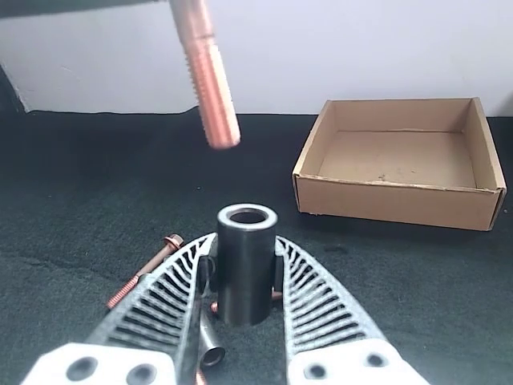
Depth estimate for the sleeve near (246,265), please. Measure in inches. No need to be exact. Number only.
5
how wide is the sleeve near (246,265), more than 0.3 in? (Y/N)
Y.
